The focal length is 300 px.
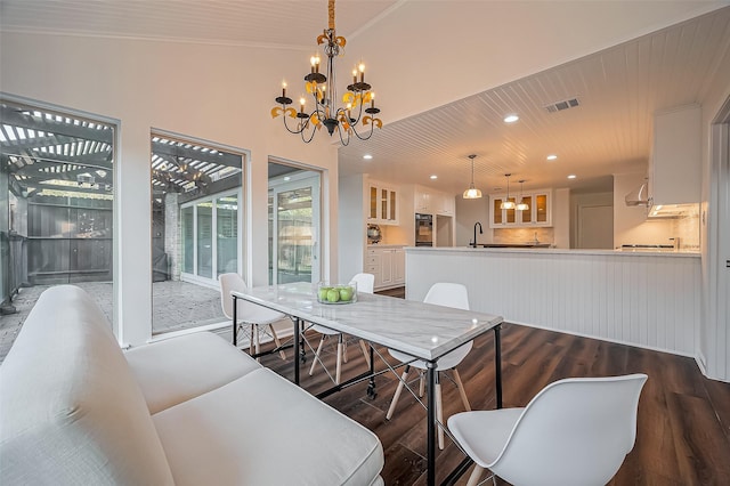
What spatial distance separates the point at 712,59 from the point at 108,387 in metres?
4.02

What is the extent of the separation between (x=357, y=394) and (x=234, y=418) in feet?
4.21

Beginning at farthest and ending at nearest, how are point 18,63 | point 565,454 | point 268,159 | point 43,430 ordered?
point 268,159 > point 18,63 > point 565,454 > point 43,430

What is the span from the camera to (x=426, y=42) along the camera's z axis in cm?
307

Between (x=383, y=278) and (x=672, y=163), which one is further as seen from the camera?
(x=383, y=278)

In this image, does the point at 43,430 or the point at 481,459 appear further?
the point at 481,459

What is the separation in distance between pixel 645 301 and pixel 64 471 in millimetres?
4459

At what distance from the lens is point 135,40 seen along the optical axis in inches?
97.9

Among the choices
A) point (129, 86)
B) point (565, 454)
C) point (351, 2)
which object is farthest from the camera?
point (351, 2)

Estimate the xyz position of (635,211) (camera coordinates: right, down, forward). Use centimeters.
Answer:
(489, -57, 546)

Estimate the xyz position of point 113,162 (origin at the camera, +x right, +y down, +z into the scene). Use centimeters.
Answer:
(-209, -67, 252)

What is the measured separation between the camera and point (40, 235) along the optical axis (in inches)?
88.3

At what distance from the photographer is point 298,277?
436 centimetres

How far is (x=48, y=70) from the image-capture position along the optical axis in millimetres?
2123

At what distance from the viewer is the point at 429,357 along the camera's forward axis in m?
1.22

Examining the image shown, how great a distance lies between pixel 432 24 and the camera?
2.98 metres

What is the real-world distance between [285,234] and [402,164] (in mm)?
2421

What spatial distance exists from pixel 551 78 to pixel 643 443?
266cm

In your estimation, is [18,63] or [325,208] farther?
[325,208]

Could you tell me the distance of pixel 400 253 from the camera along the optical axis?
7.03 m

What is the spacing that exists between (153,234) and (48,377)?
95.6 inches

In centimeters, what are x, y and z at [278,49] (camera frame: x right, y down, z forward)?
(-96, -216, 338)

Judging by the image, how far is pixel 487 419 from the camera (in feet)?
4.11
